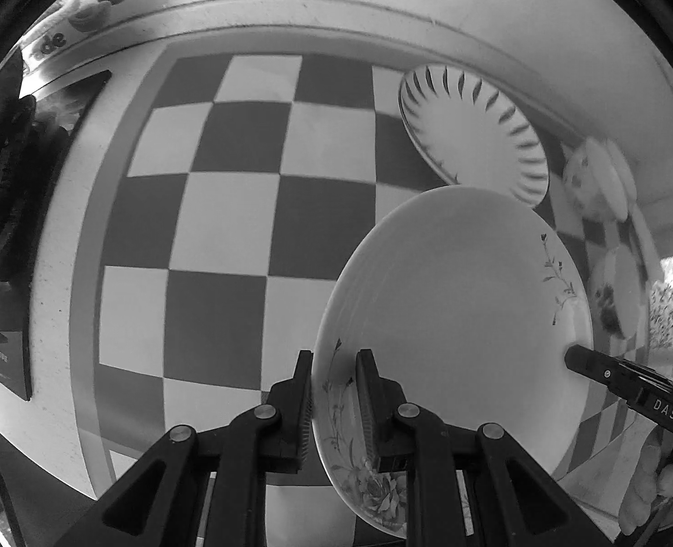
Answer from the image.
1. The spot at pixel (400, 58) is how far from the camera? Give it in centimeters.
26 centimeters
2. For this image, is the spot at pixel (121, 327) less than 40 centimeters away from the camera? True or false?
true
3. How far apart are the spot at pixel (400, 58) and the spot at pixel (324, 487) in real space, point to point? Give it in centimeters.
45 centimeters
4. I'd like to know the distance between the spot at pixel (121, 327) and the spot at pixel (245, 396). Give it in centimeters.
12 centimeters
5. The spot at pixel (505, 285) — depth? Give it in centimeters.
16 centimeters
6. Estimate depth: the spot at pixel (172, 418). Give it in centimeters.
17 centimeters
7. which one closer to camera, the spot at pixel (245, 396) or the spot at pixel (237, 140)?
the spot at pixel (245, 396)
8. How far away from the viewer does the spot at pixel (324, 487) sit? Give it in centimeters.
17 centimeters
